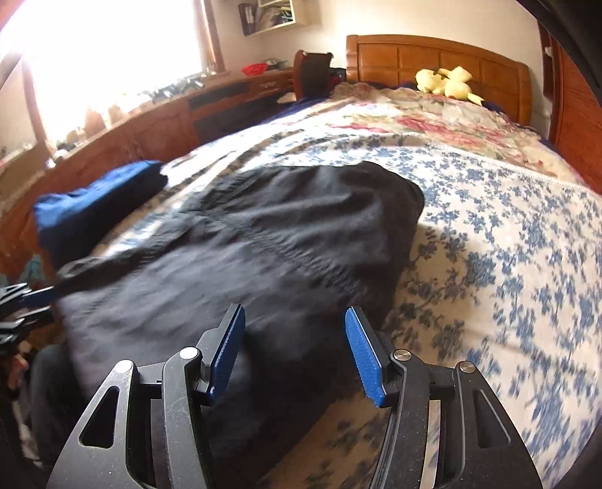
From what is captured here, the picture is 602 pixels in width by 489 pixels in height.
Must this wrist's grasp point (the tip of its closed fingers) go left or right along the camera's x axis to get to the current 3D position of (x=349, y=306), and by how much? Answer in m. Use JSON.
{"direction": "right", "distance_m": 0.029}

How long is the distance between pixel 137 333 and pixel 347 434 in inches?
6.31

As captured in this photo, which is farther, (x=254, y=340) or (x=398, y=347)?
(x=398, y=347)

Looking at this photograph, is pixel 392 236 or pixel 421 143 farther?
pixel 421 143

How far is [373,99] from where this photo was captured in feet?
3.489

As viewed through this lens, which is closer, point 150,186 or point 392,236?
point 392,236

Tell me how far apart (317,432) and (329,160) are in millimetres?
499

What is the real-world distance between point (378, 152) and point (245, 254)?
0.480 meters

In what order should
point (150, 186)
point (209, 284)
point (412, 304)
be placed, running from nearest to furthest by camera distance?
point (209, 284) < point (412, 304) < point (150, 186)

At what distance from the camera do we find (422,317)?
195 mm

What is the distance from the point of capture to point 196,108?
1054 millimetres

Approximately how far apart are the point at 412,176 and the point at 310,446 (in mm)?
453

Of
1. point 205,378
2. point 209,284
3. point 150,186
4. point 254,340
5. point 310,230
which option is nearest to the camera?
point 205,378

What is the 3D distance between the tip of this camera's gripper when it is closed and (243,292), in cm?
3.3

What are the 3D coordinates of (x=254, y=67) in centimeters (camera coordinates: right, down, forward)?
(-32.4, -146.5, 141.6)

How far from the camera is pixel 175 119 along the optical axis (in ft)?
3.176

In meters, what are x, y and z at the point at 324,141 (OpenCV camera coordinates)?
(0.079, -0.283, 0.560)

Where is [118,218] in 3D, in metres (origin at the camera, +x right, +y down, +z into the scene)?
(-0.386, -0.068, 0.400)

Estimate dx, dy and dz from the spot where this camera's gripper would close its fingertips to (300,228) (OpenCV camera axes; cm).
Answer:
(0.3, -5.1, 3.4)

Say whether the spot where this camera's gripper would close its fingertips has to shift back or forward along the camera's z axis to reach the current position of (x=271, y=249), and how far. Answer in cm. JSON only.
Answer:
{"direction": "forward", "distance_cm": 2.2}

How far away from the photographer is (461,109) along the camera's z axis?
2.820ft

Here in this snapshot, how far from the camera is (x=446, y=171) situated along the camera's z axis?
1.327 feet

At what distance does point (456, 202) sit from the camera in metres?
0.321

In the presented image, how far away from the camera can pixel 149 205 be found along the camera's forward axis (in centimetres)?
44.3

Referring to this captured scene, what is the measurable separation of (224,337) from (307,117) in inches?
38.68

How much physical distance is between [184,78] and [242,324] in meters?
1.690

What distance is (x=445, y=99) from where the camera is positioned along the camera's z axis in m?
0.942
